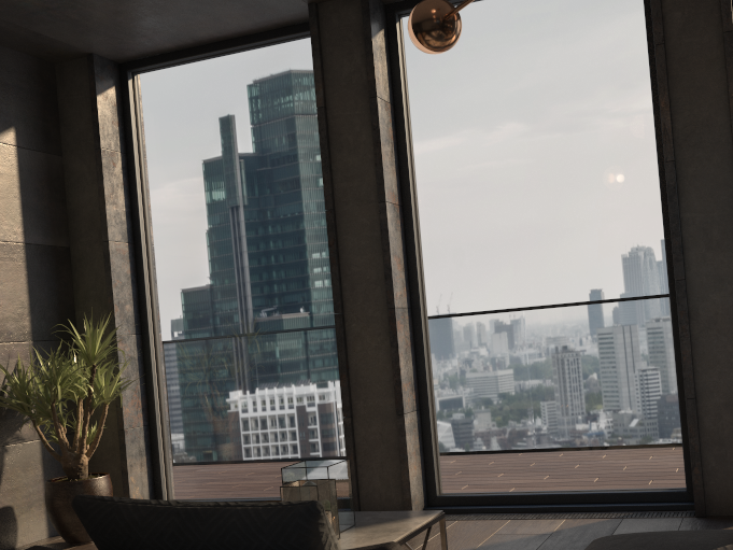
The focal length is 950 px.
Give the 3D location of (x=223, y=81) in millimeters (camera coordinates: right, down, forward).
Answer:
(-908, -1229, 6189)

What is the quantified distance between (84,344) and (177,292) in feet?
3.31

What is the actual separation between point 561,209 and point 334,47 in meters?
1.61

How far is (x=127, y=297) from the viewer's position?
20.5 feet

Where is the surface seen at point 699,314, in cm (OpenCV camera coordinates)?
(168, 20, 473)

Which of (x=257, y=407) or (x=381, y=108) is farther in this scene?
(x=257, y=407)

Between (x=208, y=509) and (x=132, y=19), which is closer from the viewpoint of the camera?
(x=208, y=509)

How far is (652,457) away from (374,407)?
157cm

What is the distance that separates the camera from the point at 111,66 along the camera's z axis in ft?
20.9

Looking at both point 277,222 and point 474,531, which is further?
point 277,222

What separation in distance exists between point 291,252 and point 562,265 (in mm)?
1705

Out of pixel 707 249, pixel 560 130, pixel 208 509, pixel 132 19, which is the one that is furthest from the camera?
pixel 132 19

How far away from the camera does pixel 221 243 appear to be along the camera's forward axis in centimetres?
616

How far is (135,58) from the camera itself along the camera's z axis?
252 inches

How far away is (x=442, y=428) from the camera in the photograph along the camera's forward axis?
553 centimetres

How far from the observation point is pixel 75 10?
5.48m

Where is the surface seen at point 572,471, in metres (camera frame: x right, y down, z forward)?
(1.15, 1.10, 5.22)

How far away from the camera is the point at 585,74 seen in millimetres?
5269

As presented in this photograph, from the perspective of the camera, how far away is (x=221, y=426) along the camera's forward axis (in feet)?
20.1

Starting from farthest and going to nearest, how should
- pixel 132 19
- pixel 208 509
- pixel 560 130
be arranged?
pixel 132 19
pixel 560 130
pixel 208 509

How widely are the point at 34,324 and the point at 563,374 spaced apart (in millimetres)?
3215

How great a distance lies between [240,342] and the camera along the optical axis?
20.0 ft

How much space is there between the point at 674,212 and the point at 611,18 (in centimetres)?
119
